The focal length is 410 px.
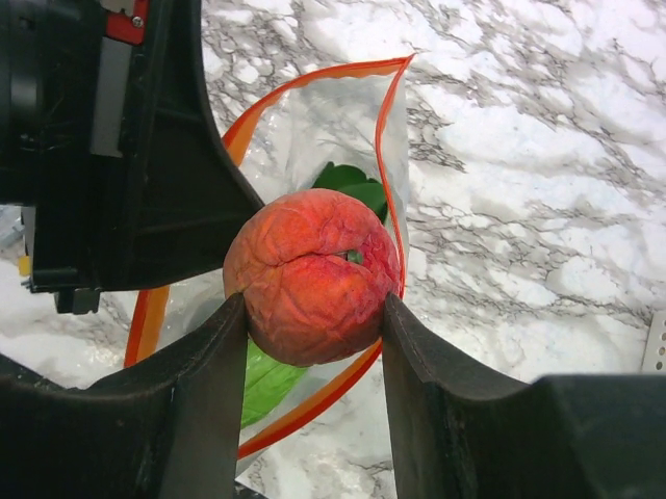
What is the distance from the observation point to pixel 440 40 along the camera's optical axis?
0.47 meters

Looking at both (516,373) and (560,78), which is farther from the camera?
(560,78)

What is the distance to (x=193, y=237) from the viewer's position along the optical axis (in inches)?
6.17

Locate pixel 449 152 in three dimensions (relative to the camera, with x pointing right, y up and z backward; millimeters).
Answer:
(123, 108, -442)

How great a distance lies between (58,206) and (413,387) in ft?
0.33

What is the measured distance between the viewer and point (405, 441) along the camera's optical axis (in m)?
0.09

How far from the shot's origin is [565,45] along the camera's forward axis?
47.9cm

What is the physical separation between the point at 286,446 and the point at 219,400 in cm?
32.0

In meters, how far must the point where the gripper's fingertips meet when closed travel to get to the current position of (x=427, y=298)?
0.28

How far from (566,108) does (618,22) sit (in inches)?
5.60

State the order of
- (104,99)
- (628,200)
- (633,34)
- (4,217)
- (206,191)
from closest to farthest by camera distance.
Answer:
1. (104,99)
2. (206,191)
3. (4,217)
4. (628,200)
5. (633,34)

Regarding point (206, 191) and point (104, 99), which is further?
point (206, 191)

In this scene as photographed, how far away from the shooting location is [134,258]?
13.9 cm

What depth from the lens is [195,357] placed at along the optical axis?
90 millimetres

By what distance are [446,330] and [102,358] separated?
1.084 feet

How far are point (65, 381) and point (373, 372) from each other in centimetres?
28.6

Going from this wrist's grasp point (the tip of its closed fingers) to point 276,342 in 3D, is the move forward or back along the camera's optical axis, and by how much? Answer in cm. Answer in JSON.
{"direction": "back", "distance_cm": 2.0}

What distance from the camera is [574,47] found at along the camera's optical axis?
480 millimetres

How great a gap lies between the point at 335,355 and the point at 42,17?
0.11m

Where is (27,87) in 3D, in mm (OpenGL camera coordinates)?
(-69, 37, -90)

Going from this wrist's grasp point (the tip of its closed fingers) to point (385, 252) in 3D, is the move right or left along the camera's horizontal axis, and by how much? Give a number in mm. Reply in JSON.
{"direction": "right", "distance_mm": 24}

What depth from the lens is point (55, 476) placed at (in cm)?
4.5

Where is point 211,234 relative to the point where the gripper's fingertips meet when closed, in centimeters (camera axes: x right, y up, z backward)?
(-4.3, 2.7, -1.3)

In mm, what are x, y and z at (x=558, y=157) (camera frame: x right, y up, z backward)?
(248, 105, -452)

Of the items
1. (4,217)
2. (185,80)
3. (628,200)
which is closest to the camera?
(185,80)

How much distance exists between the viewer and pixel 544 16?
0.48 meters
